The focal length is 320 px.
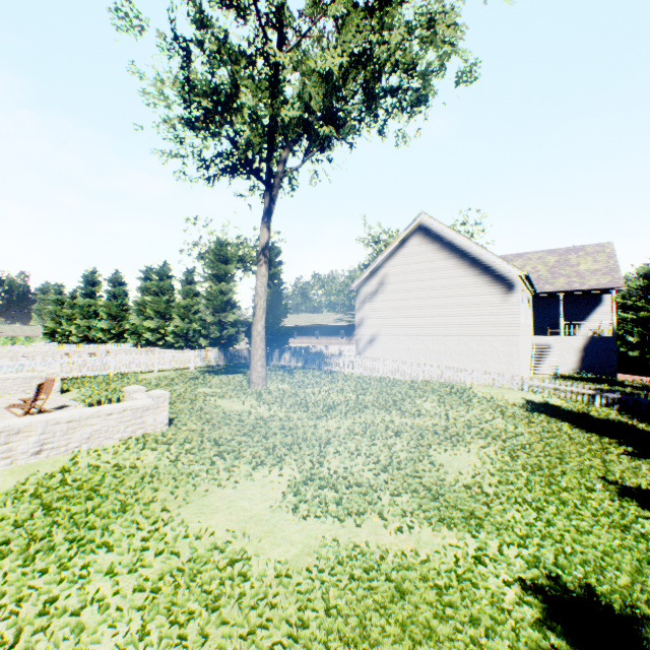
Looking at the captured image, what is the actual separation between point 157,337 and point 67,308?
36404 millimetres

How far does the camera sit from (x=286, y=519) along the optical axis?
493 cm

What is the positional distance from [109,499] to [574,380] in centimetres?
2281

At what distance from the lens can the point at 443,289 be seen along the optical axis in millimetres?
20047

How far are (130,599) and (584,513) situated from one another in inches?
271

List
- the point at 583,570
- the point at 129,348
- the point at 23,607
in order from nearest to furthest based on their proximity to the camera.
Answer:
1. the point at 23,607
2. the point at 583,570
3. the point at 129,348

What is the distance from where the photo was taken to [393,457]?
7441 millimetres

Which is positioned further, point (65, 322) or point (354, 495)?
point (65, 322)

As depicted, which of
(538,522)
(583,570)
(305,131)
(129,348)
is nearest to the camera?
(583,570)

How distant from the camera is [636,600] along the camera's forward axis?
389 cm

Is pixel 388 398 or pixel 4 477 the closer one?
pixel 4 477

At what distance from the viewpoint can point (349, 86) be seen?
12945 millimetres

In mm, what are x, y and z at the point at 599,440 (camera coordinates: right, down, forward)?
(8063, 3383, 9539)

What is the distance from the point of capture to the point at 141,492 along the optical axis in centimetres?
539

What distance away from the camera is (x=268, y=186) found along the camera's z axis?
1555 centimetres

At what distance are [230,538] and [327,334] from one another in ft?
160

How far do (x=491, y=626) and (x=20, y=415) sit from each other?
38.0ft

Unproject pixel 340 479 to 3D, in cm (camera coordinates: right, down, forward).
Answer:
(30, 296, 621)

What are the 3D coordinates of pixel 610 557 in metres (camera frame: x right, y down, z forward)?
(4.04, 3.28, 4.59)

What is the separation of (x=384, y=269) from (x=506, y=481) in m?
17.3

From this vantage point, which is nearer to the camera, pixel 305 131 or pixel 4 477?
pixel 4 477

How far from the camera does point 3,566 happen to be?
145 inches

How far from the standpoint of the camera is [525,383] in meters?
15.5
